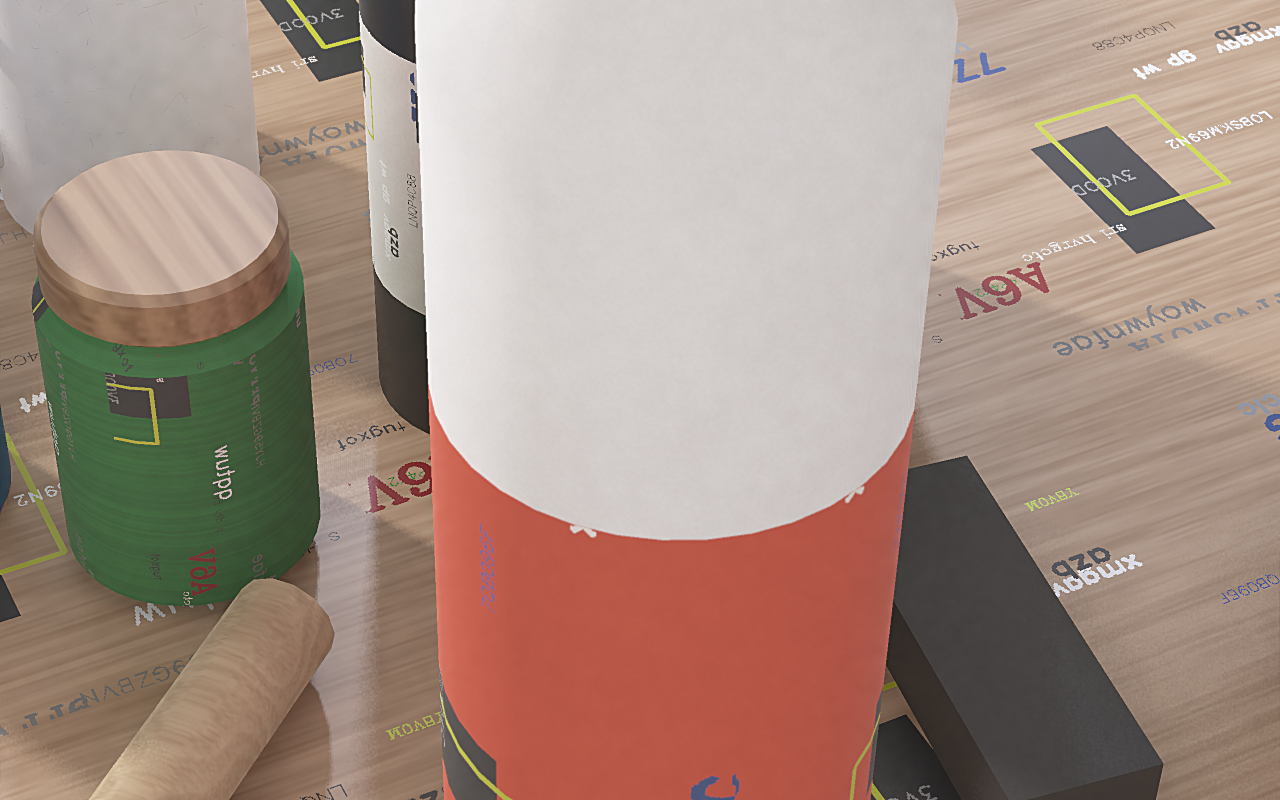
**Question:** What is the depth value of the jar seen at (177, 376)? (in cm) Number only.
**Answer:** 62.1

**Question:** Distance of pixel (258, 261) from the lens? (in cm) Number only.
**Answer:** 62.1

**Question:** What is the depth separation between pixel (709, 103) and pixel (726, 690), the farther of the two? (in cm) Number only.
**Answer:** 8.0

**Question:** Depth of pixel (210, 373) from the viewer? (in cm) Number only.
**Answer:** 62.3

**Question:** Distance from camera: which is greater, pixel (1183, 758) or pixel (855, 305)?
**Answer:** pixel (1183, 758)

